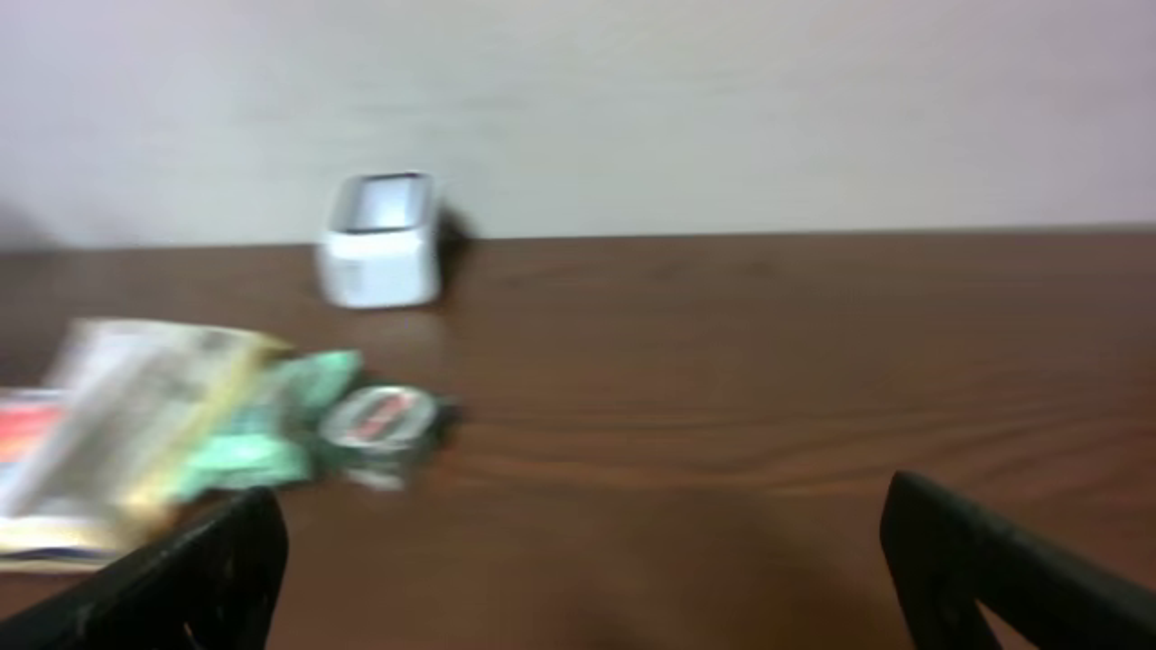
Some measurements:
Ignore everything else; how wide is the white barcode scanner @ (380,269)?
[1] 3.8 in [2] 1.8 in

[1] 3.8 in

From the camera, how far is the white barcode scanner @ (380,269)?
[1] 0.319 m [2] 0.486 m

[2] 0.486 m

